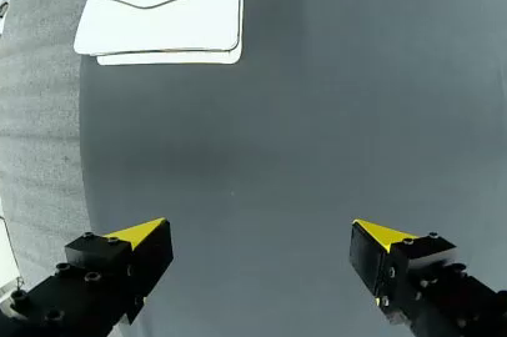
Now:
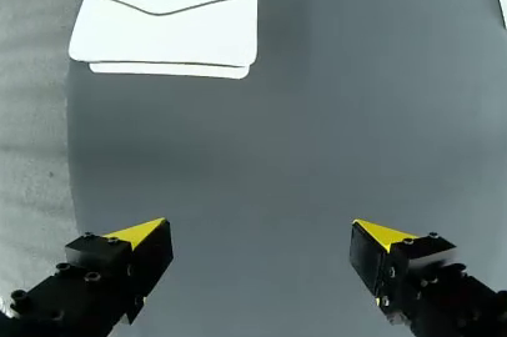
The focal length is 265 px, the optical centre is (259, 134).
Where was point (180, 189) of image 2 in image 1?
[178, 172]
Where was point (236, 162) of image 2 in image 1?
[231, 147]
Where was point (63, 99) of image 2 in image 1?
[76, 90]
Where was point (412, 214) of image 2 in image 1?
[426, 208]
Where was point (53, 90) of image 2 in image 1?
[69, 84]
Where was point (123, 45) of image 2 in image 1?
[118, 38]
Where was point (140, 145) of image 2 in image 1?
[142, 130]
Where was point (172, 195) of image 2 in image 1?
[171, 178]
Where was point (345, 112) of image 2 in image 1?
[345, 96]
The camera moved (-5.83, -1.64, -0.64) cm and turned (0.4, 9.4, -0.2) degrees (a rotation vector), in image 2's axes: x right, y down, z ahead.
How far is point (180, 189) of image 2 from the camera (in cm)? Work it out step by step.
Match in image 1: (178, 172)
Lens distortion: small
Corrected for the turn = (178, 172) rotated by (-0.4, -9.4, 0.2) degrees = (127, 176)
Parallax in x = 127 − 180 = -53 px
Pixels from centre = 127 − 259 = -132 px
Depth = (focal length × move right − pixels from centre × move ahead) ÷ parallax = (265 × (-5.83) − (-132) × (-0.64)) ÷ (-53) = (-1544.95 − 84.48) ÷ (-53) = -1629.43 ÷ (-53) = 30.7 cm
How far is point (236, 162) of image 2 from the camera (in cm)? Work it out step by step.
Match in image 1: (231, 147)
Lens distortion: small
Corrected for the turn = (231, 147) rotated by (-0.4, -9.4, 0.2) degrees = (186, 149)
Parallax in x = 186 − 236 = -50 px
Pixels from centre = 186 − 259 = -73 px
Depth = (focal length × move right − pixels from centre × move ahead) ÷ parallax = (265 × (-5.83) − (-73) × (-0.64)) ÷ (-50) = (-1544.95 − 46.72) ÷ (-50) = -1591.67 ÷ (-50) = 31.8 cm
